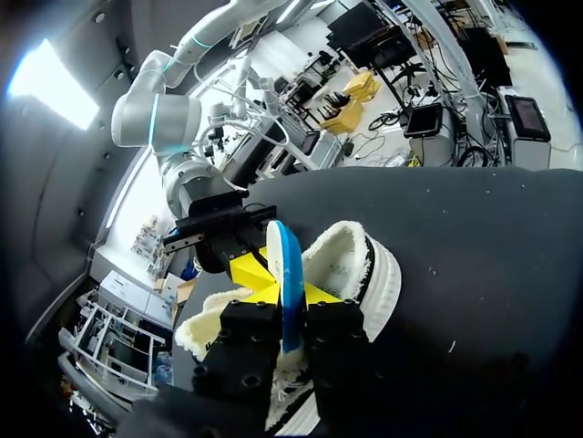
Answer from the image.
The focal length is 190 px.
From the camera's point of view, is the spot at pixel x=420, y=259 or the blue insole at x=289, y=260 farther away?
The spot at pixel x=420, y=259.
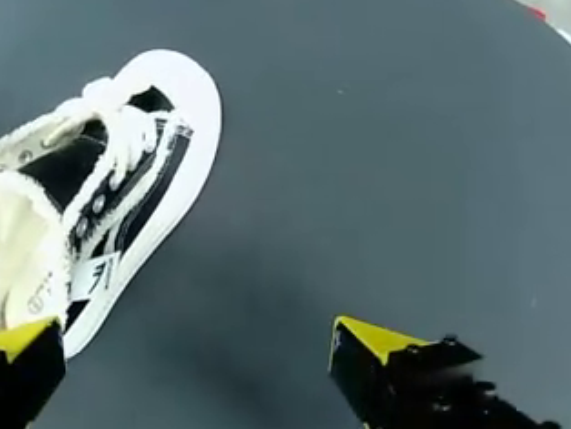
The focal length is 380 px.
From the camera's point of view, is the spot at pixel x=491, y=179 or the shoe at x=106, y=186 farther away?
The spot at pixel x=491, y=179.
